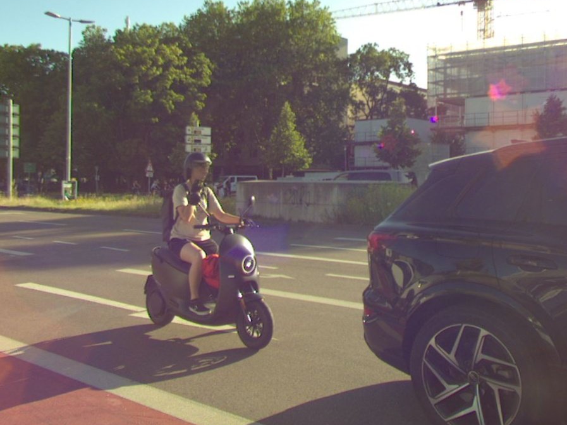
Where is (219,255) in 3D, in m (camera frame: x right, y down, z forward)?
(-0.59, 0.38, 5.92)

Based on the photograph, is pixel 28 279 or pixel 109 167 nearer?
pixel 28 279

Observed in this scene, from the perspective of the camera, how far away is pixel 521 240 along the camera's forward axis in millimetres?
3151

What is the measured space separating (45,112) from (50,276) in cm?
7083

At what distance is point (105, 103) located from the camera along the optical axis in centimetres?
6854

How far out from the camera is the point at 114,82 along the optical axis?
61.0 meters

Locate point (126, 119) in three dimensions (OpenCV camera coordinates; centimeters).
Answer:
(-1699, -986, 6892)

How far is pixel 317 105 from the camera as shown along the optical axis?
7871 cm

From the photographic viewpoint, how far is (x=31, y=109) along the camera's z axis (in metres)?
74.9

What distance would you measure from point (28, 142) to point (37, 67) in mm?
9125

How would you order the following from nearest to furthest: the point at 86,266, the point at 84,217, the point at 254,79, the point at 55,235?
the point at 86,266
the point at 55,235
the point at 84,217
the point at 254,79

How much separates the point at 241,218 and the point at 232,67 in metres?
73.9

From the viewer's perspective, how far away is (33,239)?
15639 mm

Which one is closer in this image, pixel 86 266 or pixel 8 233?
pixel 86 266

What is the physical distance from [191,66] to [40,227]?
49993 millimetres

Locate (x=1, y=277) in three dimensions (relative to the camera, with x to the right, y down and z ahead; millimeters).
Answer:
(-4193, 926, 9711)

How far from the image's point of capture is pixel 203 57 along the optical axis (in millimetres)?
68039

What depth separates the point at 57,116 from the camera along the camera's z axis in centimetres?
6768

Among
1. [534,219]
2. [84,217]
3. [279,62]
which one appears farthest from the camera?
[279,62]

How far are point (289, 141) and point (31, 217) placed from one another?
19468mm

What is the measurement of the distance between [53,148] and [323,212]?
158 ft

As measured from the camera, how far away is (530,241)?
10.3 ft

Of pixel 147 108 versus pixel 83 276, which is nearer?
pixel 83 276
